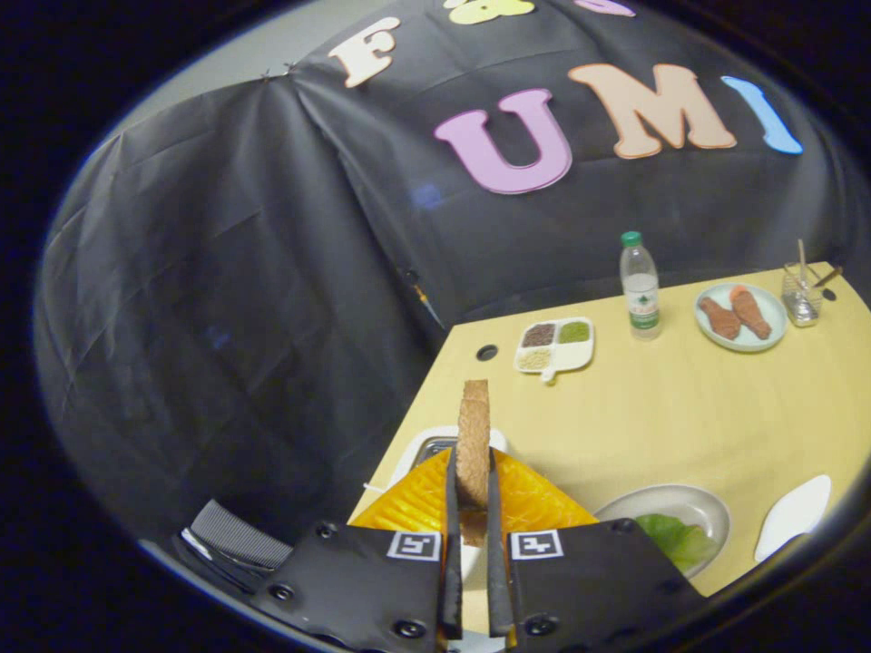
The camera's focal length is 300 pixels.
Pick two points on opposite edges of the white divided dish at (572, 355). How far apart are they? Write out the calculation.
True size ≈ 16.8 cm
Edge pixels: (514, 355), (593, 346)
Apparent size = √((593 − 514)² + (355 − 346)²) = 80 px
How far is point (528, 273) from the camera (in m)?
0.83
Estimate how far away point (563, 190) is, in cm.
63.8
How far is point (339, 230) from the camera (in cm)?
68.2
